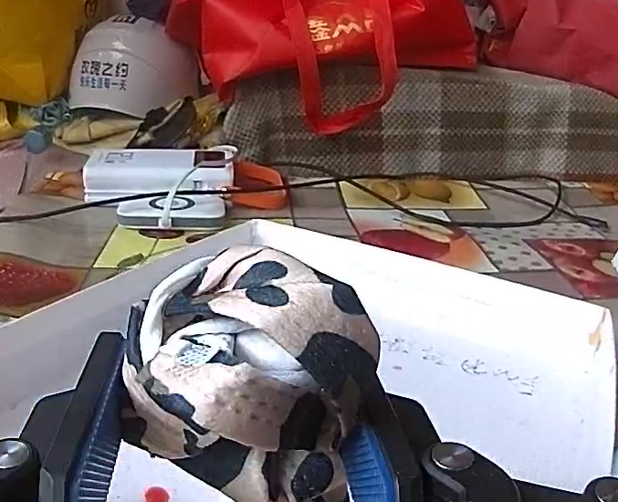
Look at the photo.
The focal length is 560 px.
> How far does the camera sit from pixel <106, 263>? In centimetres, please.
About 40.5 cm from the camera.
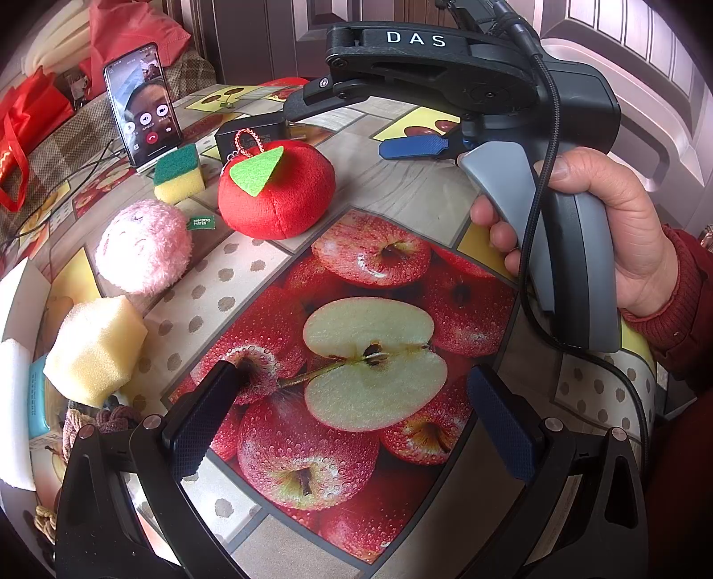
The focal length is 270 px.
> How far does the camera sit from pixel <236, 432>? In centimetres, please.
About 9.7 cm from the camera.
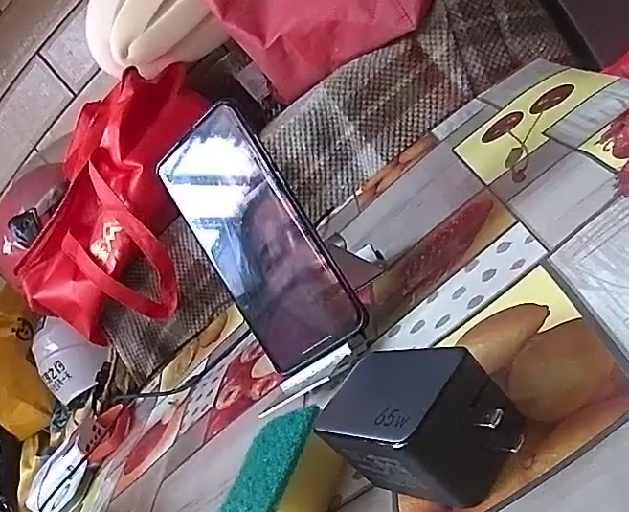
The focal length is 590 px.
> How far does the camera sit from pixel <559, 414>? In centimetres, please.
About 17.3 cm from the camera.
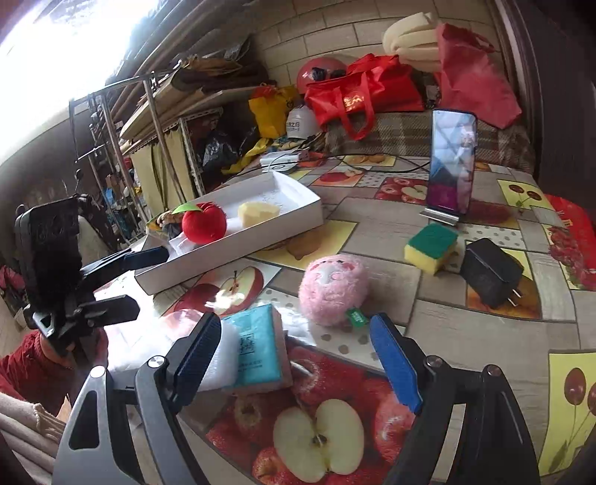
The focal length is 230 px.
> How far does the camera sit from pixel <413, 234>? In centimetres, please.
About 28.1 cm from the camera.
